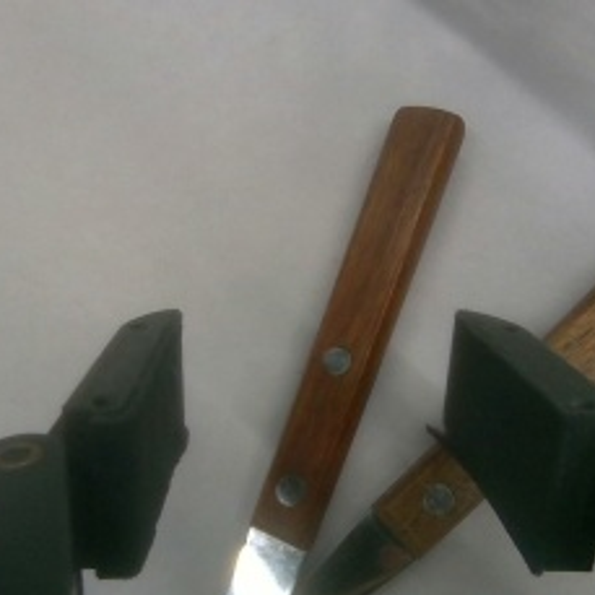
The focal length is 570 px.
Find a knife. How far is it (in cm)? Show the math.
Position in the image: (424, 139)
Endpoints: (310, 358), (371, 380)
Apparent size = sqrt((371 - 310)**2 + (380 - 358)**2) = 65 px
Actual size ~ 1.3 cm
Depth = focal length * actual size / apparent size = 570 * 1.3 / 65 = 11.4 cm
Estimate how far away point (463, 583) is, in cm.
11.8
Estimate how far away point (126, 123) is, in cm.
14.1
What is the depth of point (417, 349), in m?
0.128
